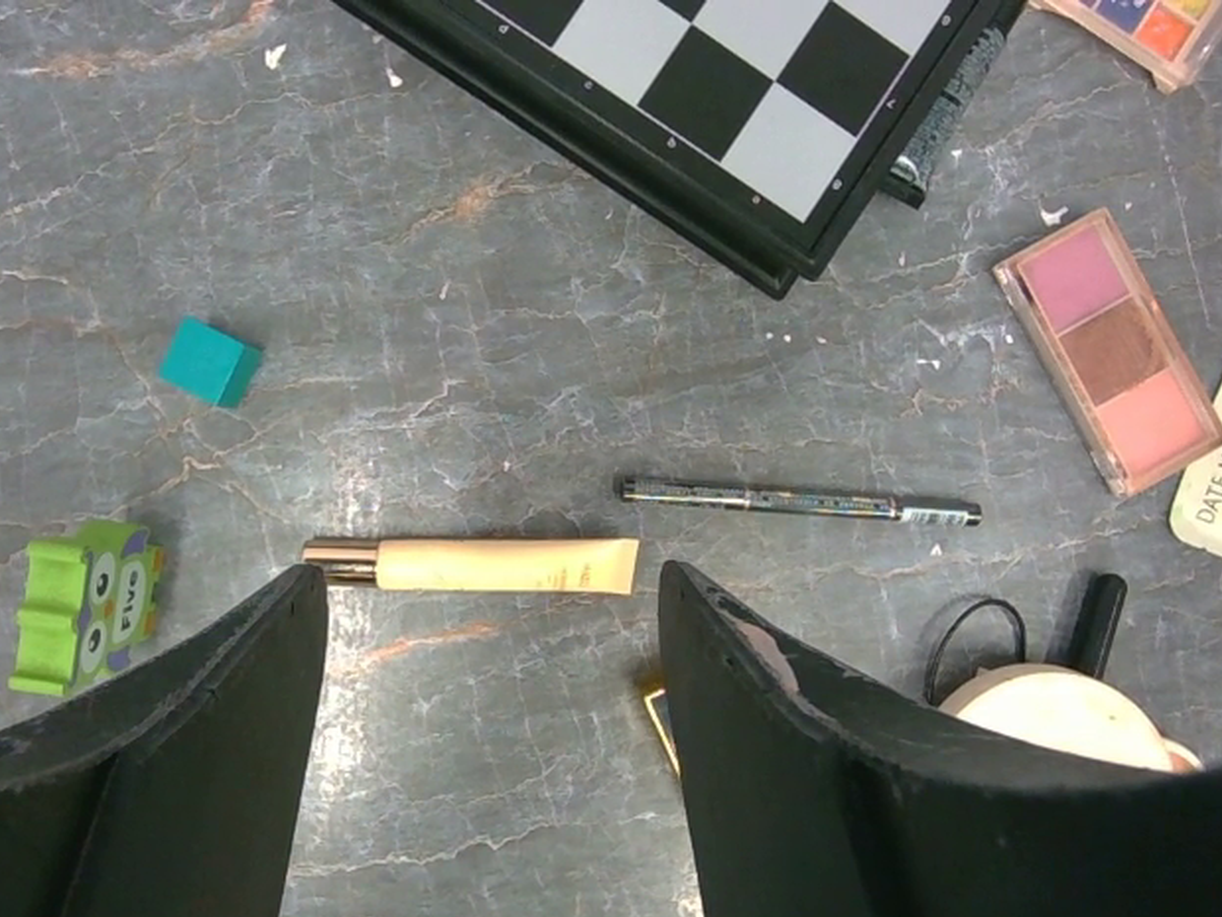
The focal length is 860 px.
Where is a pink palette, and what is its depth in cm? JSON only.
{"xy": [1081, 296], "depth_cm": 33.0}
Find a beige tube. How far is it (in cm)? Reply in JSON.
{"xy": [582, 566], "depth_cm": 31.9}
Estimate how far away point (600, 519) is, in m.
0.34
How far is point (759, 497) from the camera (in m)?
0.33
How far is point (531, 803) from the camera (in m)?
0.34
